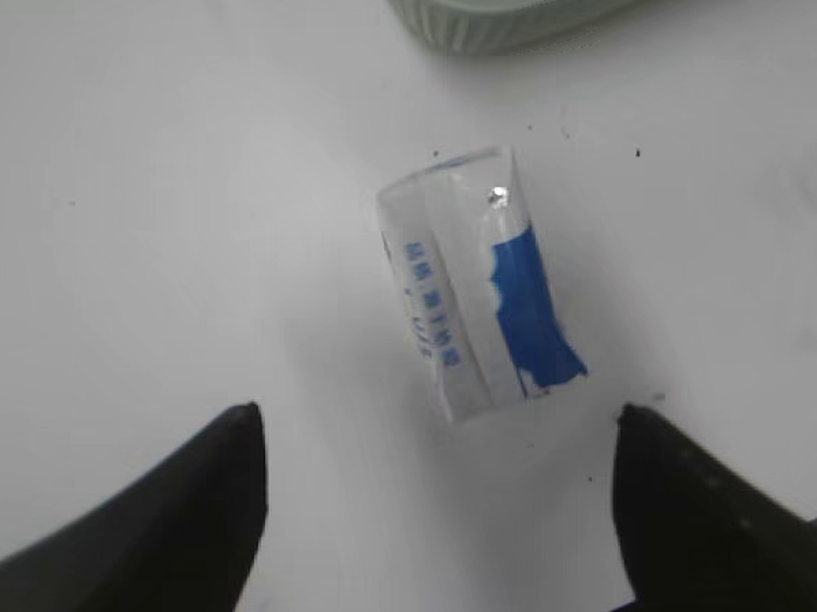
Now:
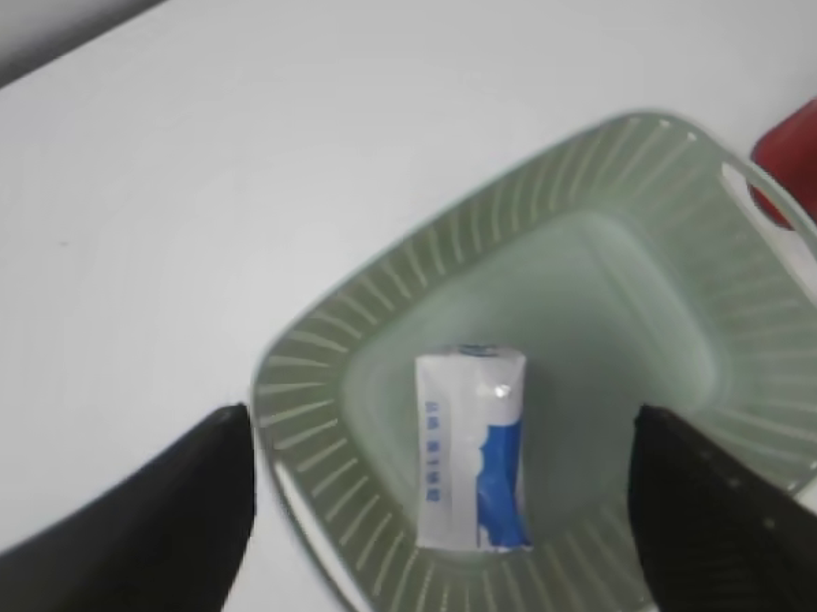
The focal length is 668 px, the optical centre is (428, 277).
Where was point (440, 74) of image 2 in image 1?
out of view
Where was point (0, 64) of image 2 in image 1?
out of view
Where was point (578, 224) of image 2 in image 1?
out of view
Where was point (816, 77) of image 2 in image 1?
out of view
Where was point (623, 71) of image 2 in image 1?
out of view
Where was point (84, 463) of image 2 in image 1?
out of view
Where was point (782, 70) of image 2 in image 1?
out of view
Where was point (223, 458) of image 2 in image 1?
on the gripper
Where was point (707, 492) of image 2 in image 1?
on the gripper
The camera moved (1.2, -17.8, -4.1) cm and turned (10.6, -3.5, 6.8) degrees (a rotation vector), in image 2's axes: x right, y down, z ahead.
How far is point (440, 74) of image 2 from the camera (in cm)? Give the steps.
Match in image 1: out of view, so can't triangulate
Depth ~ 34.6 cm
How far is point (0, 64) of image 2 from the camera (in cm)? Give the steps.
Match in image 1: out of view, so can't triangulate
Depth ~ 35.1 cm
